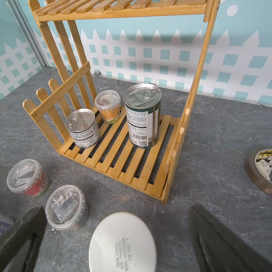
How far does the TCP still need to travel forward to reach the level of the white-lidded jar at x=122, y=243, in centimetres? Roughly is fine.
5 centimetres

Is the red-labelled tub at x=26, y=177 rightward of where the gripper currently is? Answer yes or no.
no

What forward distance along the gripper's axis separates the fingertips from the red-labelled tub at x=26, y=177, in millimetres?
188 millimetres

